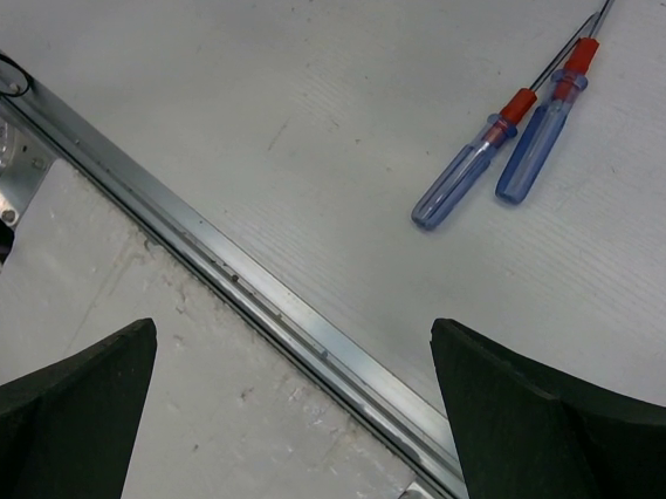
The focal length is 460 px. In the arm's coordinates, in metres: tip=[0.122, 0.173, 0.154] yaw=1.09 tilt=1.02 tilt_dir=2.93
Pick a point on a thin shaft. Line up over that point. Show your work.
Thin shaft: at (610, 0)
Spot straight below the gripper: (393, 322)
Gap right in the image ≈ 0.136 m
Gap up in the image ≈ 0.188 m
Image right, in the arm's axes = (cos(yaw), sin(yaw)) = (cos(1.09), sin(1.09)) = (0.462, 0.887)
Image up, in the arm's axes = (-sin(yaw), cos(yaw)) = (-0.887, 0.462)
Move = gap right × image right + gap up × image up = 0.136 × (0.462, 0.887) + 0.188 × (-0.887, 0.462) = (-0.104, 0.207) m
Goal = tip + move = (0.122, 0.173) + (-0.104, 0.207) = (0.018, 0.380) m
Distance to move = √((-0.104)² + 0.207²) = 0.232 m
Lined up to begin with (within 0.02 m)? 0.232 ≥ 0.02, so no
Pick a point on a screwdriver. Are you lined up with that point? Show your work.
Screwdriver: at (472, 161)
Spot straight below the gripper: (393, 322)
Gap right in the image ≈ 0.055 m
Gap up in the image ≈ 0.098 m
Image right, in the arm's axes = (cos(yaw), sin(yaw)) = (cos(1.09), sin(1.09)) = (0.462, 0.887)
Image up, in the arm's axes = (-sin(yaw), cos(yaw)) = (-0.887, 0.462)
Move = gap right × image right + gap up × image up = 0.055 × (0.462, 0.887) + 0.098 × (-0.887, 0.462) = (-0.062, 0.094) m
Goal = tip + move = (0.122, 0.173) + (-0.062, 0.094) = (0.060, 0.267) m
Distance to move = √((-0.062)² + 0.094²) = 0.113 m
Lined up (within 0.02 m)? 0.113 ≥ 0.02, so no
